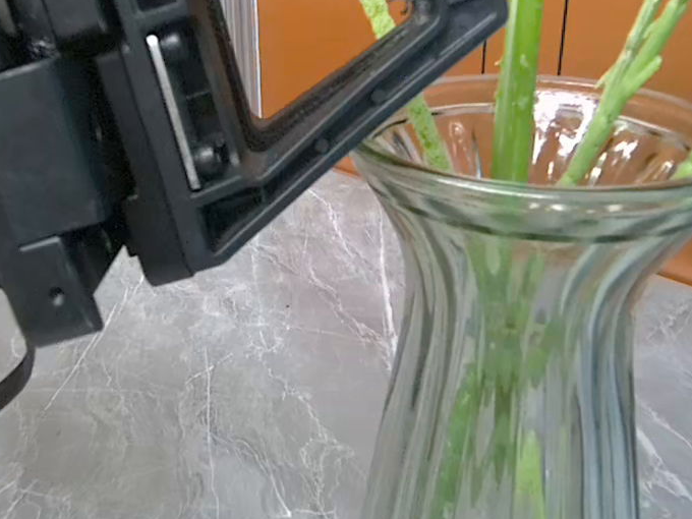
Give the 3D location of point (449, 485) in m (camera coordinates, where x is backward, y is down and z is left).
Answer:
(-0.206, 0.058, -0.027)

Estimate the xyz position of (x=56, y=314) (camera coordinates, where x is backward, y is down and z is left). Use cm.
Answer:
(-12.2, 0.9, 5.4)

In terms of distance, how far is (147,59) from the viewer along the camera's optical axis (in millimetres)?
117

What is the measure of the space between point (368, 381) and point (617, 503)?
9.89 inches

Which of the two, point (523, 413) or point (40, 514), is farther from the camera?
point (40, 514)

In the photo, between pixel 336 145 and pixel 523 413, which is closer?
pixel 336 145

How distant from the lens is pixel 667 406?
1.450 ft

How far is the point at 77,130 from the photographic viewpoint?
0.12 m

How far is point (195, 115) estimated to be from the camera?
0.422 ft

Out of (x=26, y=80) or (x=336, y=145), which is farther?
(x=336, y=145)

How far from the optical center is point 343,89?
14.5 cm

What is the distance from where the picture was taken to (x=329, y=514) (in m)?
0.36

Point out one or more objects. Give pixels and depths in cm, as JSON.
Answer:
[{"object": "vase", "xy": [575, 221], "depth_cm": 15.0}]

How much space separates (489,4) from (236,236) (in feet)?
0.22

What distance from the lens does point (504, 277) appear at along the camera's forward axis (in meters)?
0.17

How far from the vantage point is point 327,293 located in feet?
1.77

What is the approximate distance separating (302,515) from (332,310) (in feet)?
0.60

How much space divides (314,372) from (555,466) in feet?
0.89
